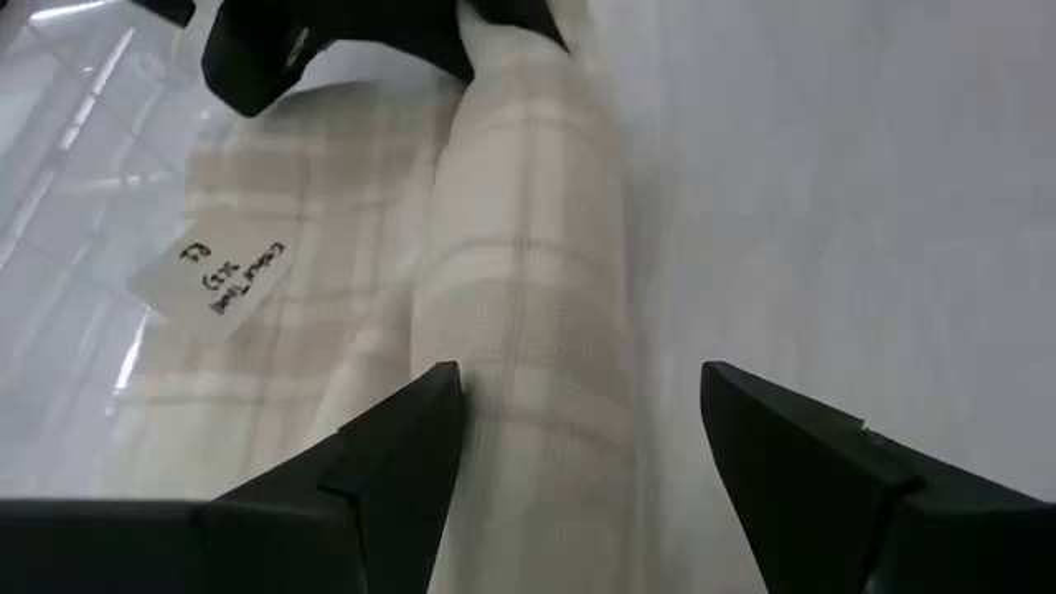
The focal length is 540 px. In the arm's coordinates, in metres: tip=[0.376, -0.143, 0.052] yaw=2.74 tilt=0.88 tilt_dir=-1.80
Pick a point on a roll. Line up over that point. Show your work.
Roll: pixel (537, 330)
Spot straight below the gripper: (607, 459)
Gap right in the image ≈ -0.009 m
Gap up in the image ≈ 0.016 m
Image right, in the arm's axes = (cos(yaw), sin(yaw)) = (cos(2.74), sin(2.74)) = (-0.920, 0.391)
Image up, in the arm's axes = (-sin(yaw), cos(yaw)) = (-0.391, -0.920)
Move = gap right × image right + gap up × image up = -0.009 × (-0.920, 0.391) + 0.016 × (-0.391, -0.920) = (0.002, -0.018) m
Goal = tip + move = (0.376, -0.143) + (0.002, -0.018) = (0.378, -0.161) m
Length of the move = √(0.002² + (-0.018)²) = 0.018 m
Lined up before moving (within 0.02 m)? 0.018 < 0.02, so yes
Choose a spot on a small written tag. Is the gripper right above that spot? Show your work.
Small written tag: pixel (223, 276)
Spot straight below the gripper: (607, 459)
Gap right in the image ≈ -0.142 m
Gap up in the image ≈ 0.074 m
Image right, in the arm's axes = (cos(yaw), sin(yaw)) = (cos(2.74), sin(2.74)) = (-0.920, 0.391)
Image up, in the arm's axes = (-sin(yaw), cos(yaw)) = (-0.391, -0.920)
Move = gap right × image right + gap up × image up = -0.142 × (-0.920, 0.391) + 0.074 × (-0.391, -0.920) = (0.102, -0.124) m
Goal = tip + move = (0.376, -0.143) + (0.102, -0.124) = (0.478, -0.267) m
Length of the move = √(0.102² + (-0.124)²) = 0.161 m
Lined up (within 0.02 m)? 0.161 ≥ 0.02, so no
